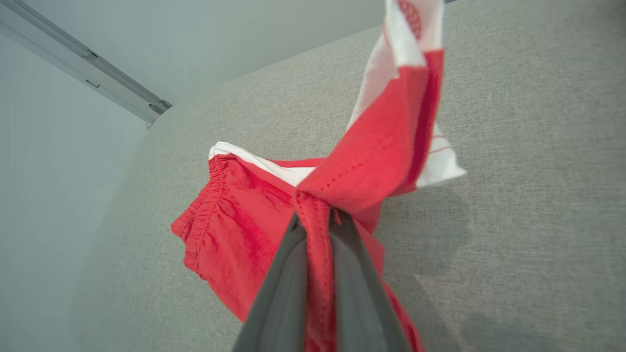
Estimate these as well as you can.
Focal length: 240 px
Which one's nearer, the spot at pixel (98, 279) or the spot at pixel (213, 209)?
=> The spot at pixel (213, 209)
So how far is the spot at pixel (168, 106) from the spot at pixel (98, 279)?
=> 81.8 cm
Pick the farther one: the spot at pixel (175, 134) or the spot at pixel (181, 162).
=> The spot at pixel (175, 134)
What is the depth value of the spot at pixel (168, 106)?
=> 100.3 cm
